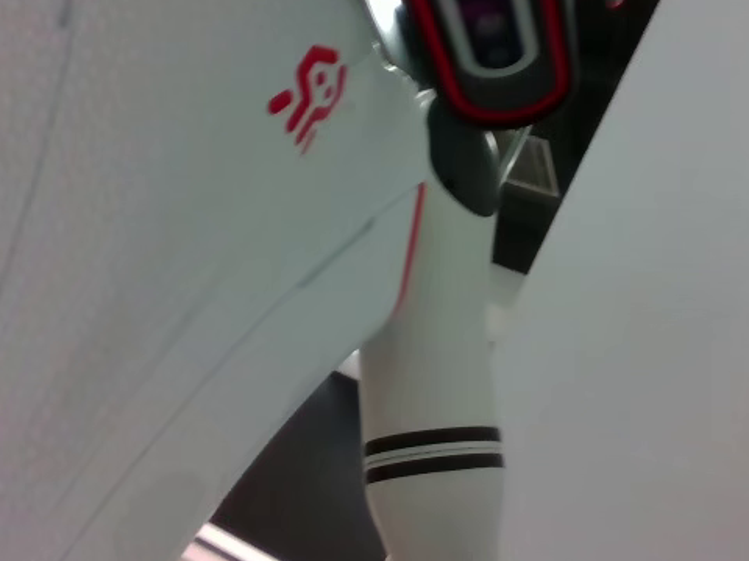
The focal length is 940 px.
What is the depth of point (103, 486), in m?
0.264
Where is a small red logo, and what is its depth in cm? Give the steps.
Pixel: (322, 77)
Opposite edges: (285, 129), (339, 60)
Size in pixels = √((339 − 285)² + (129 − 60)²) = 88 px
Physical size ≈ 2.6 cm
Depth = focal length × physical size ÷ size in pixels = 940 × 2.6 ÷ 88 = 27.8 cm
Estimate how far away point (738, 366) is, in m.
0.799
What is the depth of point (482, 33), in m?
0.287
